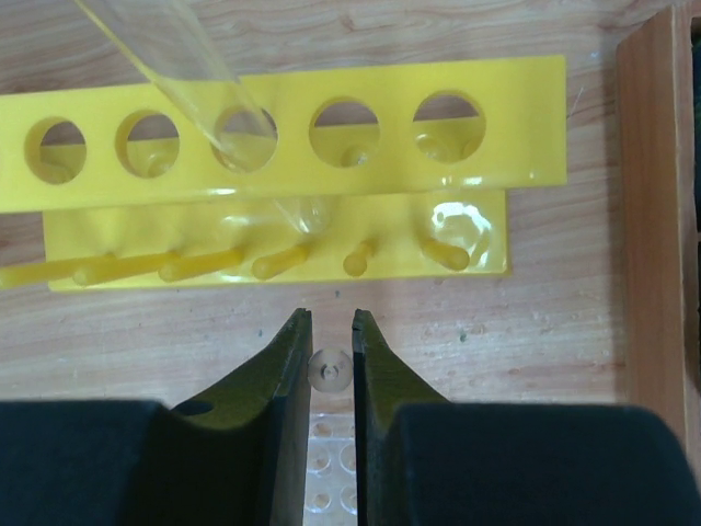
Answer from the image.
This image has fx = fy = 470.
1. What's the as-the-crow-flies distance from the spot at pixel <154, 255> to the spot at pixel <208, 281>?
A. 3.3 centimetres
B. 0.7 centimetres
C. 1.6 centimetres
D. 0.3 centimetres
A
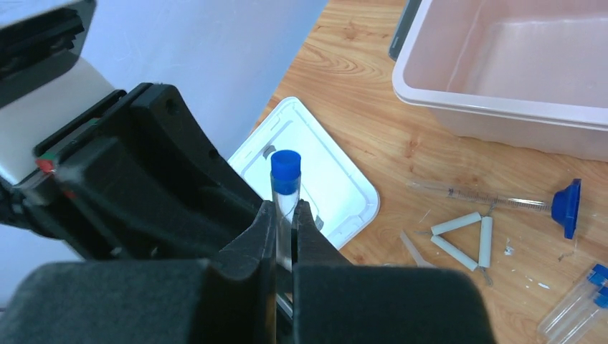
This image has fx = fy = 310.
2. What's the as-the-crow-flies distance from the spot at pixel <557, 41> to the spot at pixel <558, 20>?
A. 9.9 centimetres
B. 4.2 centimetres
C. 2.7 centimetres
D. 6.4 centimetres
C
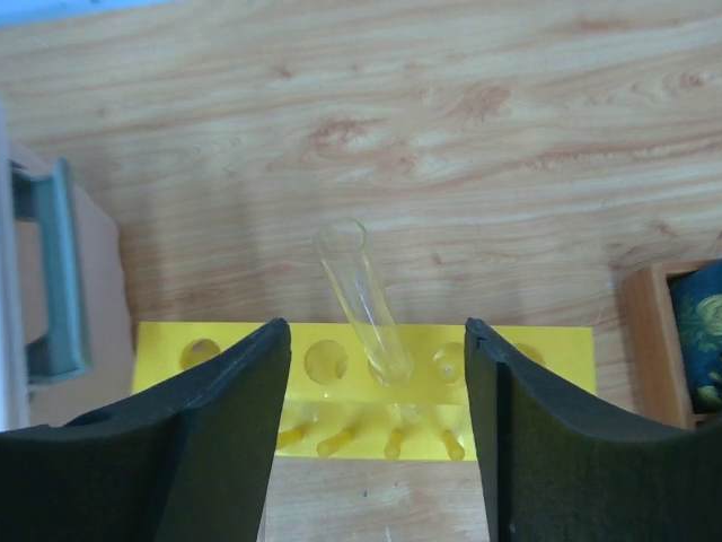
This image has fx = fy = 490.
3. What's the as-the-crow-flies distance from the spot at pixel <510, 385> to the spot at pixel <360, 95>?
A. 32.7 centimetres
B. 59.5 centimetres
A
